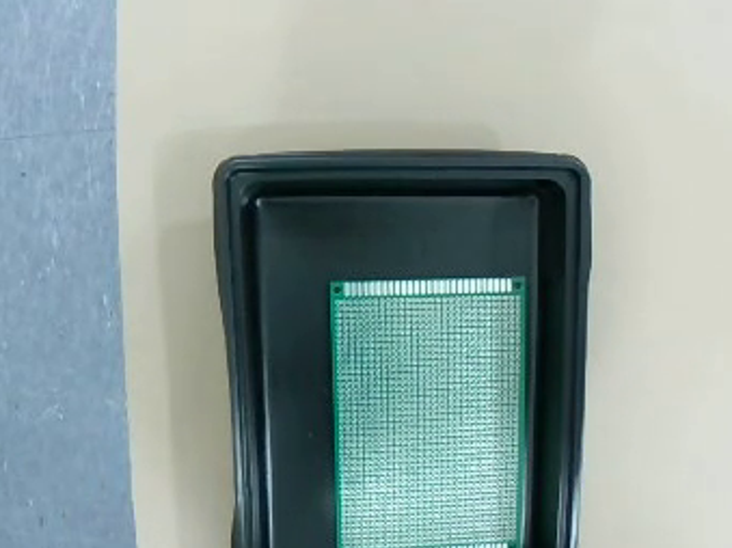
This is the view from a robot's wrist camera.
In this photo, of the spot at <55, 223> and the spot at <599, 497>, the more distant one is the spot at <55, 223>.
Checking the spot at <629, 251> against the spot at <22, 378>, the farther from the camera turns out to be the spot at <22, 378>.
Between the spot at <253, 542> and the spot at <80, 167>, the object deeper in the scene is the spot at <80, 167>.
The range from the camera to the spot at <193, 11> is 11.8 inches.
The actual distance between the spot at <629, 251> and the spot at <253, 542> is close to 7.7 inches.
